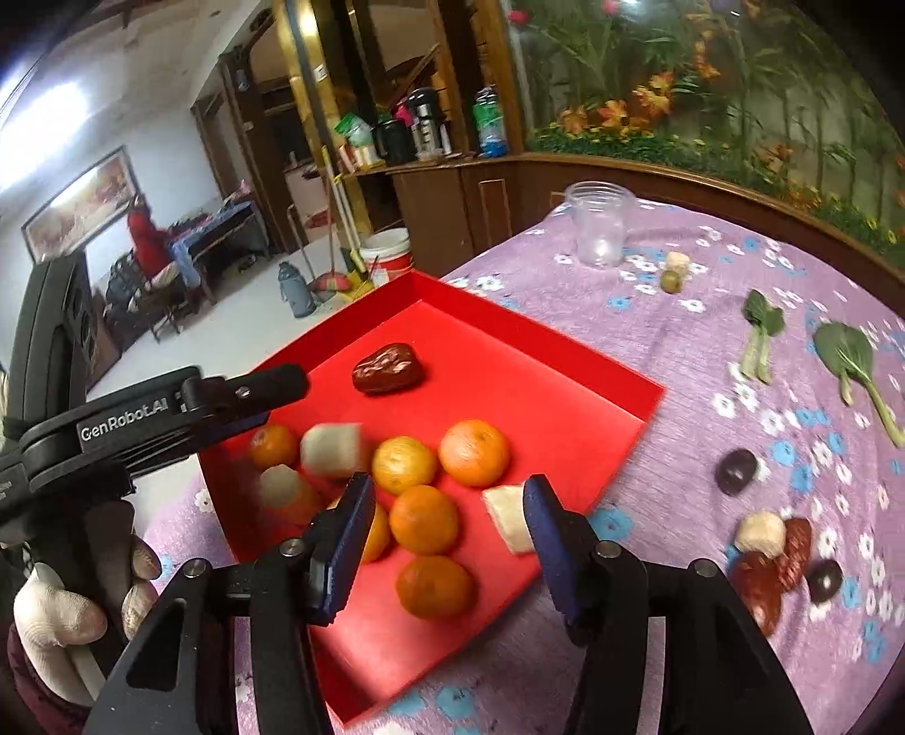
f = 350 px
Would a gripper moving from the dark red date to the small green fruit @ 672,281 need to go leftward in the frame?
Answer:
no
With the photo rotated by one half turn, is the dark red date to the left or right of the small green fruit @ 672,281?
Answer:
right
